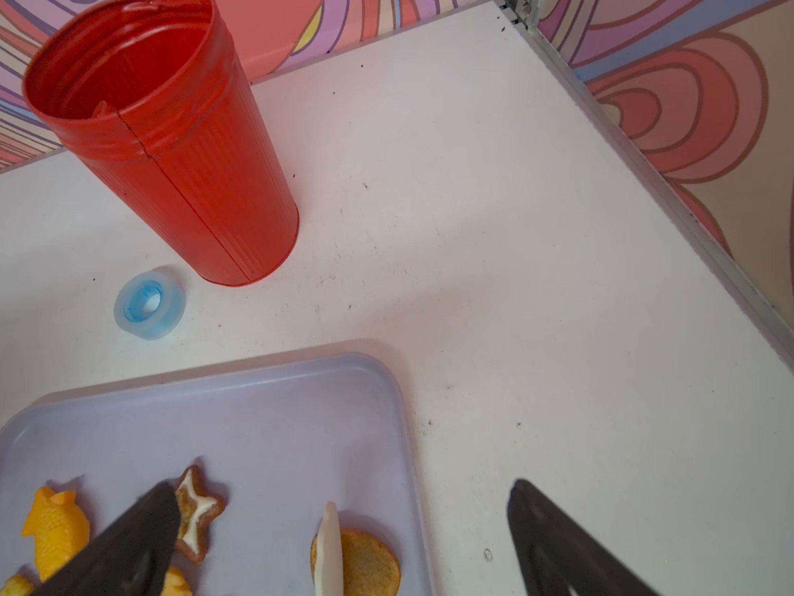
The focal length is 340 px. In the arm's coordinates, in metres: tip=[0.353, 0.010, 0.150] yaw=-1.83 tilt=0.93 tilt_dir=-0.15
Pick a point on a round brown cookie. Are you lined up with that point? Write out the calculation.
Round brown cookie: at (373, 572)
Where the gripper would land if lowered straight down: (377, 492)
Gap right in the picture ≈ -0.004 m
Gap up in the picture ≈ -0.037 m
Picture right, in the arm's axes = (cos(yaw), sin(yaw)) = (cos(-1.83), sin(-1.83)) = (-0.256, -0.967)
Picture up, in the arm's axes = (-sin(yaw), cos(yaw)) = (0.967, -0.256)
Move = gap right * picture right + gap up * picture up = -0.004 * (-0.256, -0.967) + (-0.037) * (0.967, -0.256) = (-0.035, 0.013) m
Goal = tip + move = (0.353, 0.010) + (-0.035, 0.013) = (0.318, 0.023) m
Length of the move = sqrt((-0.035)^2 + 0.013^2) = 0.037 m
Lined up (within 0.02 m)? 0.037 >= 0.02, so no
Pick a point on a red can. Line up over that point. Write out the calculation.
Red can: at (135, 83)
Where the gripper would land if lowered straight down: (377, 492)
Gap right in the picture ≈ -0.152 m
Gap up in the picture ≈ 0.232 m
Picture right, in the arm's axes = (cos(yaw), sin(yaw)) = (cos(-1.83), sin(-1.83)) = (-0.256, -0.967)
Picture up, in the arm's axes = (-sin(yaw), cos(yaw)) = (0.967, -0.256)
Move = gap right * picture right + gap up * picture up = -0.152 * (-0.256, -0.967) + 0.232 * (0.967, -0.256) = (0.263, 0.088) m
Goal = tip + move = (0.353, 0.010) + (0.263, 0.088) = (0.616, 0.098) m
Length of the move = sqrt(0.263^2 + 0.088^2) = 0.277 m
Lined up already (within 0.02 m)? 0.277 >= 0.02, so no
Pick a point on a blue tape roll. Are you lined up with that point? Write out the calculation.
Blue tape roll: at (148, 309)
Where the gripper would land if lowered straight down: (377, 492)
Gap right in the picture ≈ -0.195 m
Gap up in the picture ≈ 0.131 m
Picture right, in the arm's axes = (cos(yaw), sin(yaw)) = (cos(-1.83), sin(-1.83)) = (-0.256, -0.967)
Picture up, in the arm's axes = (-sin(yaw), cos(yaw)) = (0.967, -0.256)
Move = gap right * picture right + gap up * picture up = -0.195 * (-0.256, -0.967) + 0.131 * (0.967, -0.256) = (0.177, 0.155) m
Goal = tip + move = (0.353, 0.010) + (0.177, 0.155) = (0.530, 0.165) m
Length of the move = sqrt(0.177^2 + 0.155^2) = 0.235 m
Lined up (within 0.02 m)? 0.235 >= 0.02, so no
